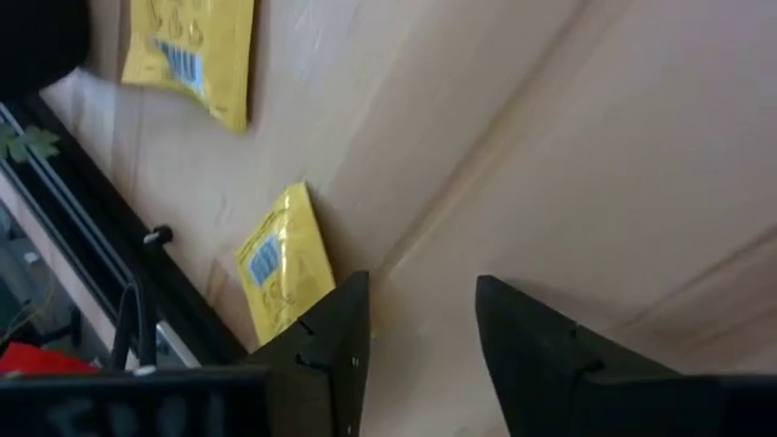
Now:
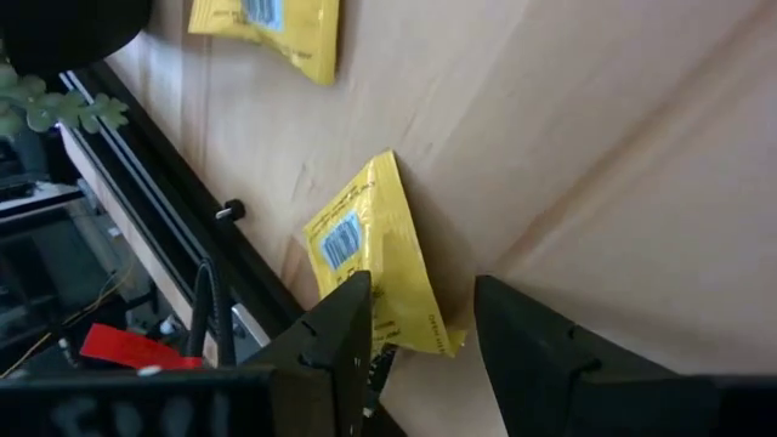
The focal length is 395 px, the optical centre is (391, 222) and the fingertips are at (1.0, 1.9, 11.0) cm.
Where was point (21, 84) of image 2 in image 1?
out of view
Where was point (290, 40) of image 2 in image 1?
[210, 98]
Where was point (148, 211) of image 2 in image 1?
[74, 235]
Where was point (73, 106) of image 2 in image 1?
[3, 136]
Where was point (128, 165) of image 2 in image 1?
[56, 192]
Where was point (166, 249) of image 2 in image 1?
[92, 271]
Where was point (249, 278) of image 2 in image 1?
[174, 297]
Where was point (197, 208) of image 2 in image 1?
[125, 232]
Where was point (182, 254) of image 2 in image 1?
[108, 275]
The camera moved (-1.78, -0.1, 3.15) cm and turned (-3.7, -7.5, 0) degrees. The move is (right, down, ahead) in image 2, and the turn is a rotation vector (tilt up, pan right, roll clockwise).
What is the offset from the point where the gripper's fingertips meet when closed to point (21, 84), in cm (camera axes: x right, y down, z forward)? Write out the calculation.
Same point in image 1: out of view, so can't triangulate
Estimated depth ≈ 14.6 cm
Right of the camera ≈ -13.9 cm
Down from the camera ≈ -5.2 cm
Offset = (right, down, depth) - fingertips = (-13.9, -5.2, 14.6) - (1.0, 1.9, 11.0) = (-14.9, -7.1, 3.6) cm
Would the fingertips close on that exact spot? no
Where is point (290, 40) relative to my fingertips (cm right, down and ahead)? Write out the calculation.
Same point in image 1: (210, 98)
Lens distortion: small
With the camera's turn undone = (210, 98) rotated by (3.7, 7.5, 0) degrees = (266, 76)
Parallax in y = 76 - 40 = 36 px
Pixels from centre = 76 - 222 = -146 px
Depth = (focal length * move down - pixels from centre * move ahead) / parallax = (395 * (-0.1) - (-146) * 3.15) / 36 = (-39.5 - (-459.9)) / 36 = 420.4 / 36 = 11.7 cm
Right of the camera = (x - centre x) * depth / focal length = (290 - 391) * 11.7 / 395 = -3.0 cm
Down from the camera = (y - centre y) * depth / focal length = (40 - 222) * 11.7 / 395 = -5.4 cm
Offset = (right, down, depth) - fingertips = (-3.0, -5.4, 11.7) - (1.0, 1.9, 11.0) = (-4.0, -7.3, 0.7) cm
Would the fingertips close on that exact spot? no
